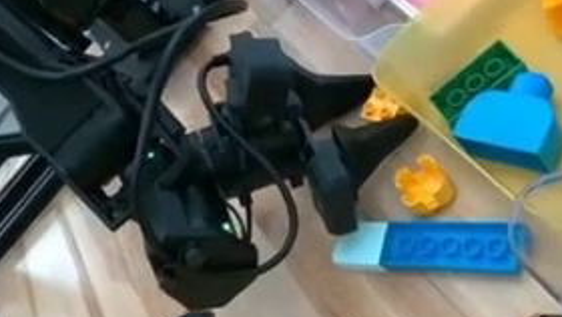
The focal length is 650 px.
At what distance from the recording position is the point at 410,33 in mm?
454

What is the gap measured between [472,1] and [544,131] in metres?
0.12

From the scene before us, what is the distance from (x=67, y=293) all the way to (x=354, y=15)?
0.40m

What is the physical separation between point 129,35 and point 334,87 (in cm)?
30.2

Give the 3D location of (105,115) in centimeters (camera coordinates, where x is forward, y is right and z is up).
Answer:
(41.8, -10.9, 2.6)

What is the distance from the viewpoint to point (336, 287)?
473 mm

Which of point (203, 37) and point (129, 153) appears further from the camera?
point (203, 37)

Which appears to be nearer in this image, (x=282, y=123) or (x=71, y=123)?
(x=71, y=123)

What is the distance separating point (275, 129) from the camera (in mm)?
468

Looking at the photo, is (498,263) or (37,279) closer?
(498,263)

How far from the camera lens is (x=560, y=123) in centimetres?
42.3

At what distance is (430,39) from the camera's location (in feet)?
1.51

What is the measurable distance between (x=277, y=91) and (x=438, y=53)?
11.8cm

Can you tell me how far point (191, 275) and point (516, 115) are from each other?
0.23 meters

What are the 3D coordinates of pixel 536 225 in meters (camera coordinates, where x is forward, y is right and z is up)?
(0.400, 0.161, -0.042)

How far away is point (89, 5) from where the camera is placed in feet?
2.22

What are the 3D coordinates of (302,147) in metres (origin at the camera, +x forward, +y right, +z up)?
(0.469, 0.016, 0.007)

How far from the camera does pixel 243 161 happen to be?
1.519 ft

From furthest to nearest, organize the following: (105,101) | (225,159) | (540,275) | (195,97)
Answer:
(195,97), (225,159), (105,101), (540,275)

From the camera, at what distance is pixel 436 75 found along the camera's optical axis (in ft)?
1.56

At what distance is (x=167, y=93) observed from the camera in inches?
28.92

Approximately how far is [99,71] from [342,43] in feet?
0.81

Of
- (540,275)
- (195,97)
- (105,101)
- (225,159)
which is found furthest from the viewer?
(195,97)
